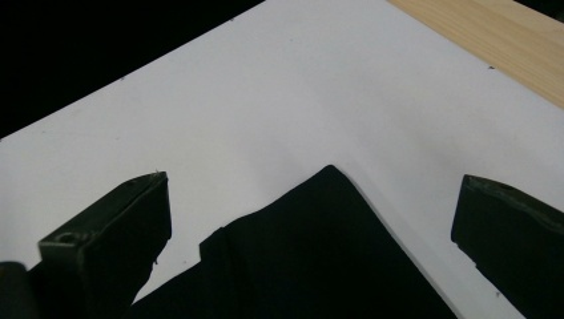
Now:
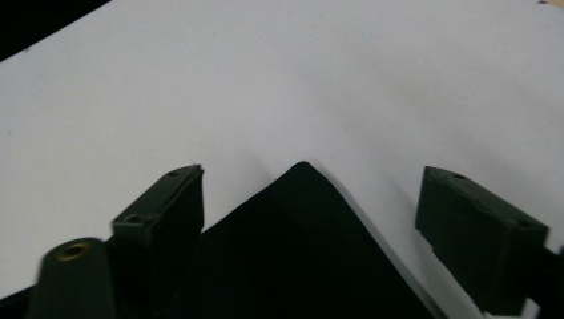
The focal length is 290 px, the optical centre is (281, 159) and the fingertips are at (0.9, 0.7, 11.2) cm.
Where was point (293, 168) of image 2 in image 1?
[322, 171]
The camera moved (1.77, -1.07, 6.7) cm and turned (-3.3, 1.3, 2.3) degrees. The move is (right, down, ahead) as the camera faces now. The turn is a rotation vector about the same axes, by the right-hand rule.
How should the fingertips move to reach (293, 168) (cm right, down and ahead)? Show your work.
Same point in image 1: (322, 171)
Lens distortion: small
Without the rotation = (322, 171) rotated by (3.3, -1.3, -2.3) degrees = (315, 153)
Parallax in x = 315 − 293 = 22 px
Pixels from centre = 315 − 281 = 34 px
Depth = (focal length × move right − pixels from centre × move ahead) ÷ parallax = (290 × 1.77 − 34 × 6.7) ÷ 22 = (513.3 − 227.8) ÷ 22 = 285.5 ÷ 22 = 13.0 cm
Right of the camera = (x − centre x) × depth ÷ focal length = (293 − 281) × 13.0 ÷ 290 = 0.5 cm
Down from the camera = (y − centre y) × depth ÷ focal length = (168 − 159) × 13.0 ÷ 290 = 0.4 cm
Offset = (right, down, depth) − fingertips = (0.5, 0.4, 13.0) − (0.9, 0.7, 11.2) = (-0.4, -0.3, 1.8) cm
Between the fingers? no
